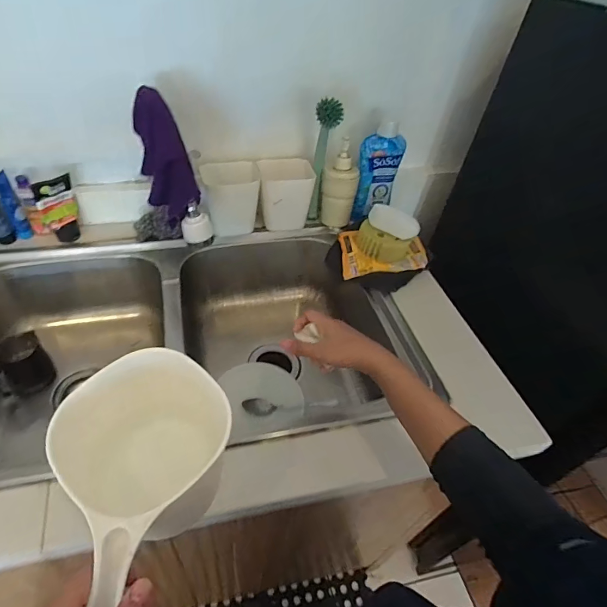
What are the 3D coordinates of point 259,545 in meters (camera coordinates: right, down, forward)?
(-0.080, 0.428, 0.710)

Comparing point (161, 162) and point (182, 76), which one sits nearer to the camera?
point (161, 162)

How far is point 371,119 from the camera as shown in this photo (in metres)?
0.826

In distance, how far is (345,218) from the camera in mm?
874

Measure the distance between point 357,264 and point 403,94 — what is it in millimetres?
396

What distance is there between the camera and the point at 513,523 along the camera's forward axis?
390 mm

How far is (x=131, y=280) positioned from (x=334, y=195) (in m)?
0.470

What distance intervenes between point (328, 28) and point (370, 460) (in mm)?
775

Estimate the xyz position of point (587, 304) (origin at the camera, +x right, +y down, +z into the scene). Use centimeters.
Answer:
(42.2, 0.0, 63.4)

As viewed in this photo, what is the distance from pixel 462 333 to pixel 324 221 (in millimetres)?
367

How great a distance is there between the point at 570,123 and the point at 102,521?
0.710 meters

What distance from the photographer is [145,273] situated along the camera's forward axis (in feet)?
2.625

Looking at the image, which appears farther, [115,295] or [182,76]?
[115,295]

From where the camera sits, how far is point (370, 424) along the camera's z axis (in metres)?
0.575

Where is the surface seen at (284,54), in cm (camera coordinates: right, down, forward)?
(-4.1, -52.2, 80.6)

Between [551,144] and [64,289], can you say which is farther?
[64,289]

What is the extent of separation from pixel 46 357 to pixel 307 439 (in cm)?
55.1

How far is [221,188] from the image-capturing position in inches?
29.82

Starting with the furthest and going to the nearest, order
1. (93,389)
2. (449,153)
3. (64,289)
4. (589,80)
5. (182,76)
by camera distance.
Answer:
(449,153), (64,289), (182,76), (589,80), (93,389)

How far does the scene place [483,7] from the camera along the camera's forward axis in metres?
0.750

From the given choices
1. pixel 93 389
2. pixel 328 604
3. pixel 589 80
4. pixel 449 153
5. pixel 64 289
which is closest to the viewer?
pixel 93 389

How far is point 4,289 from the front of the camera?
71.0 cm

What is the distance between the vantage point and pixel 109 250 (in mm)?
769
